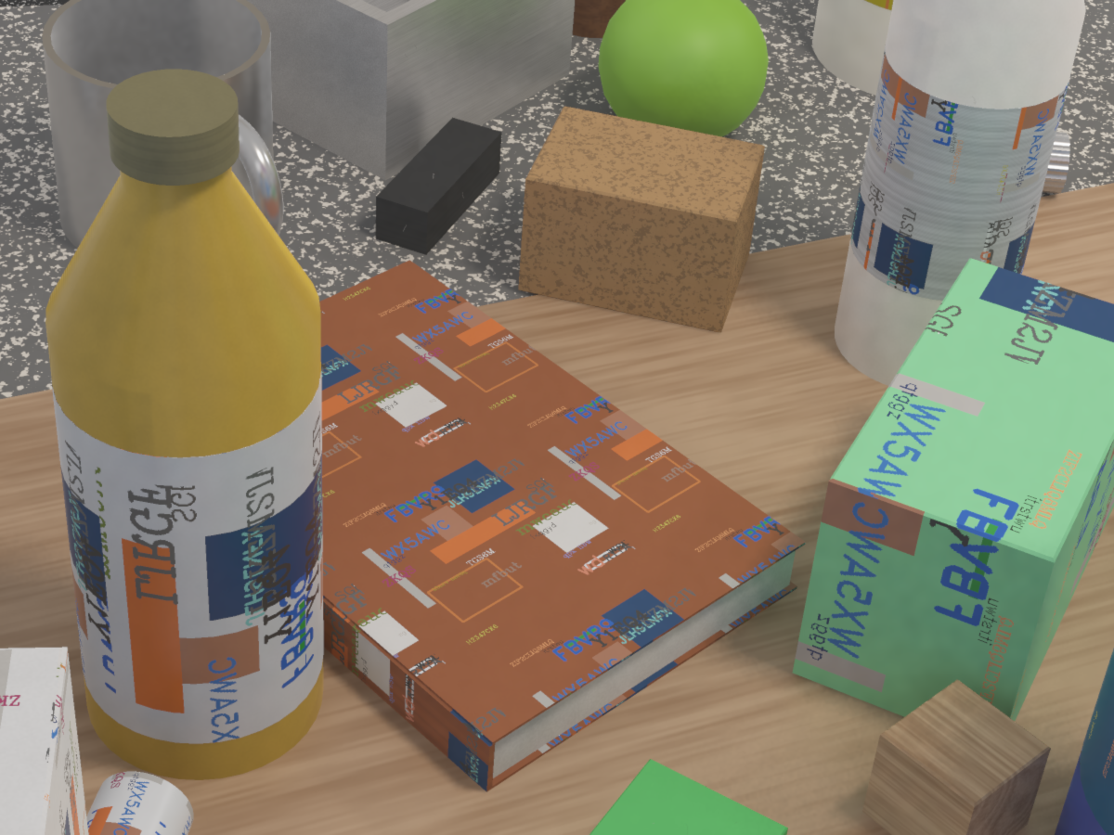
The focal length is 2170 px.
The depth gap between the cube at (955, 769) and the farther spot at pixel (181, 3) is 22.2 cm.
The camera sees the box at (967, 500) at a depth of 59.1 cm.
In this image, the depth of the book at (511, 531) is roughly 65.5 cm.
The estimated depth of the block at (437, 186) from the camera is 80.1 cm.
From where the picture was taken, the spot at pixel (191, 708) is about 57.9 cm away.
The distance between the lens and the spot at pixel (870, 607) is 61.4 cm.
